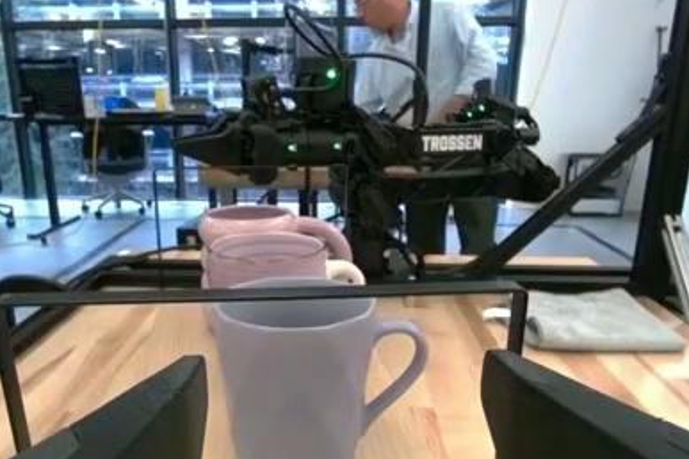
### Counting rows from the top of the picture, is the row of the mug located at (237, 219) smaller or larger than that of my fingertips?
Smaller

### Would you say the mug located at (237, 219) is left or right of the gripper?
Left

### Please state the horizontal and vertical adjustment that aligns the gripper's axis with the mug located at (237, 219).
5.4 centimetres to the left, 6.3 centimetres down

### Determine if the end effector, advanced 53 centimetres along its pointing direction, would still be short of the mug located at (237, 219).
No

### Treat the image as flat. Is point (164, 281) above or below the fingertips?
Above

